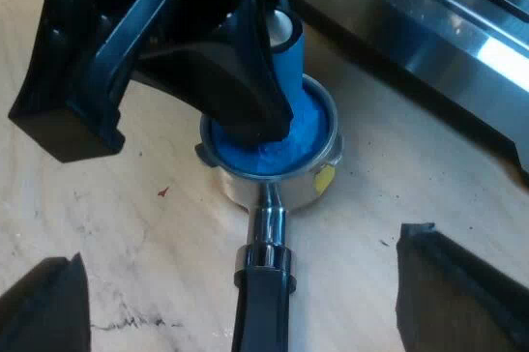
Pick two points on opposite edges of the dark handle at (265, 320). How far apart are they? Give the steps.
Physical size ≈ 2.0 cm
Edges: (236, 319), (287, 322)
Size in pixels = sqrt((287 - 236)^2 + (322 - 319)^2) = 51 px
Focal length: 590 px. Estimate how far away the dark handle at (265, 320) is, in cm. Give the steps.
Depth = focal length * physical size / size in pixels = 590 * 2.0 / 51 = 23.1 cm
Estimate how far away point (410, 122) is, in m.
0.296
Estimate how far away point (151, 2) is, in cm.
15.1
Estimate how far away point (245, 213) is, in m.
0.276
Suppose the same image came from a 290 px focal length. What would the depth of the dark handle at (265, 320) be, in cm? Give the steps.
Depth = focal length * physical size / size in pixels = 290 * 2.0 / 51 = 11.4 cm
